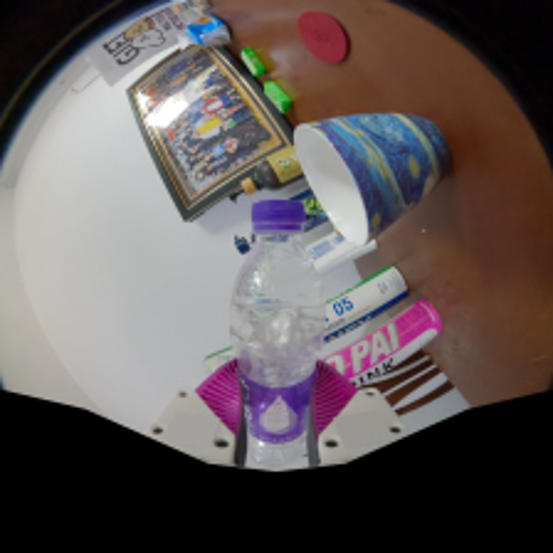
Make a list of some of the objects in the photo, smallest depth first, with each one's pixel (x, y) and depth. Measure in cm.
- blue patterned cup: [364, 169]; 9.1 cm
- pink tube package: [381, 351]; 24.9 cm
- green wrapped candy: [277, 99]; 31.9 cm
- small dark bottle: [280, 169]; 37.3 cm
- framed picture: [206, 124]; 42.5 cm

